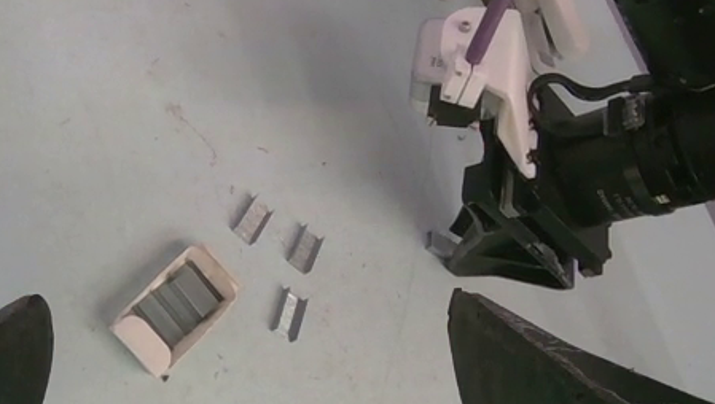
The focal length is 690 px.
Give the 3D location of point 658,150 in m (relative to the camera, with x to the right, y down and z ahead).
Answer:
(0.131, -0.023, 0.326)

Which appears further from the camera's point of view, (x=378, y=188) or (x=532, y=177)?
(x=378, y=188)

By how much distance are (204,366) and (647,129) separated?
228 mm

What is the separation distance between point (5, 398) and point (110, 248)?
19.7 cm

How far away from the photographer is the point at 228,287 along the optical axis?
320 mm

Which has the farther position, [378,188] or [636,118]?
[378,188]

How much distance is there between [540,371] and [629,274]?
535mm

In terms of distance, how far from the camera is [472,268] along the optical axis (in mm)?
434

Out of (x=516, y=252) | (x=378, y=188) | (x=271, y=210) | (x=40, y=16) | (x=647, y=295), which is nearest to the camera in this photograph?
(x=40, y=16)

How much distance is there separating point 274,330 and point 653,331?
378 mm

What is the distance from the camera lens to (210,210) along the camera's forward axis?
0.348m

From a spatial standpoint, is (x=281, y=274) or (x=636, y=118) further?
(x=281, y=274)

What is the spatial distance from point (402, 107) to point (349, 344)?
0.620ft

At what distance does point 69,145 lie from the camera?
0.309 m

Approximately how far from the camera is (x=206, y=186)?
35.2 centimetres

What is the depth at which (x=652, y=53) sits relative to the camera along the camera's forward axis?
29.8 centimetres

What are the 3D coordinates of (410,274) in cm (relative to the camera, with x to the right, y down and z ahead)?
(3.1, 4.5, 42.7)

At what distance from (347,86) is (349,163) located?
0.060 meters

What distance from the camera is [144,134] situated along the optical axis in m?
0.339

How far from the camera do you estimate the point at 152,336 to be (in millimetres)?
277

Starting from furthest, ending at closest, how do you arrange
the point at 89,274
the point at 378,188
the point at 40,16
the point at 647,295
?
1. the point at 647,295
2. the point at 378,188
3. the point at 40,16
4. the point at 89,274

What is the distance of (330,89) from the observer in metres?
0.449

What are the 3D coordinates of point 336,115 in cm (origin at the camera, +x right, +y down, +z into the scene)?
(-1.5, -5.5, 44.3)
